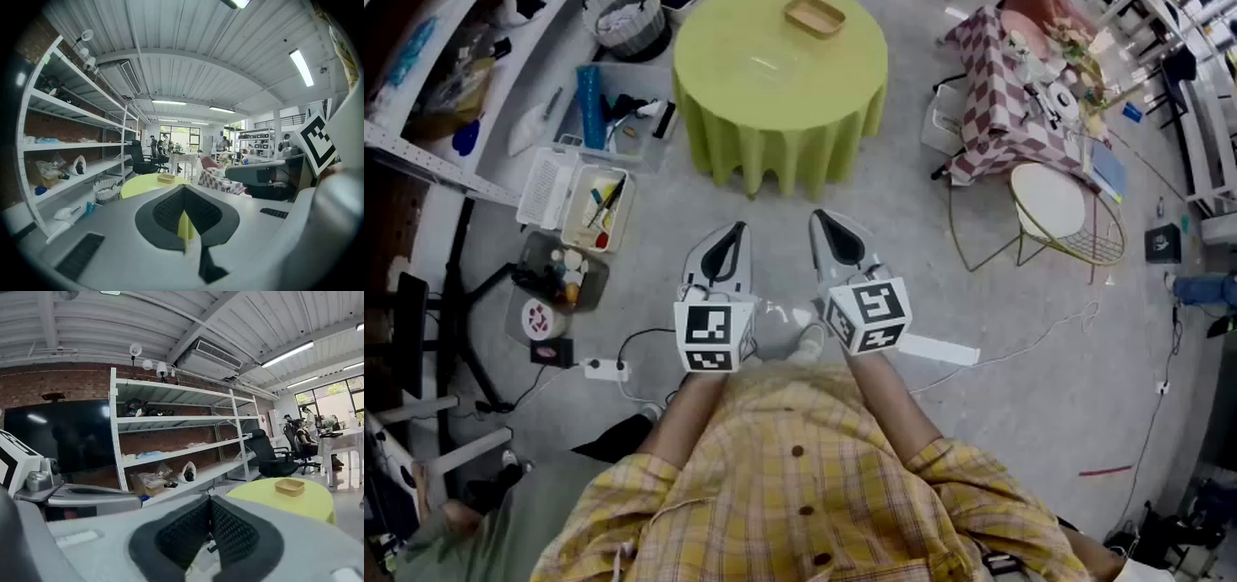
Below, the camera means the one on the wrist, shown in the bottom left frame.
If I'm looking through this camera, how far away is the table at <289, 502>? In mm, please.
450 mm.
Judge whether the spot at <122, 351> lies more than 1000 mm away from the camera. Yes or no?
Yes.
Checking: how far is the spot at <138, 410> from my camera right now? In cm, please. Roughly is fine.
140 cm.
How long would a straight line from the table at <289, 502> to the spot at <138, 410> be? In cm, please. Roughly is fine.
151 cm.
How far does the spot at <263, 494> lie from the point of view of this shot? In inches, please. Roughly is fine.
25 in.
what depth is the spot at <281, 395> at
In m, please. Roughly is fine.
4.70 m.
